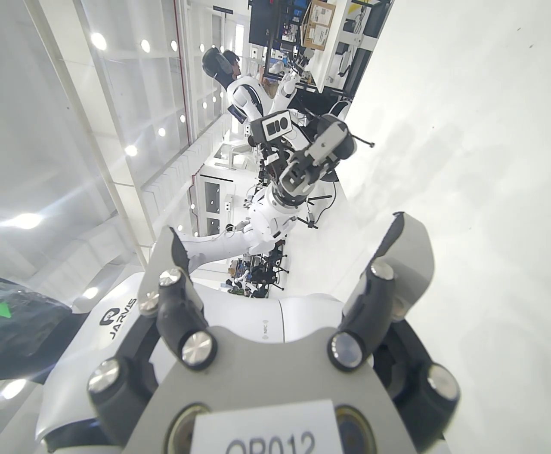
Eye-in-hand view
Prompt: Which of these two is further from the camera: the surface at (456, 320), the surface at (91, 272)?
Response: the surface at (91, 272)

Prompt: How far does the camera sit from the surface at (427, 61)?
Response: 0.280 metres

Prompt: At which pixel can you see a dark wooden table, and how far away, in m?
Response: no dark wooden table in this image

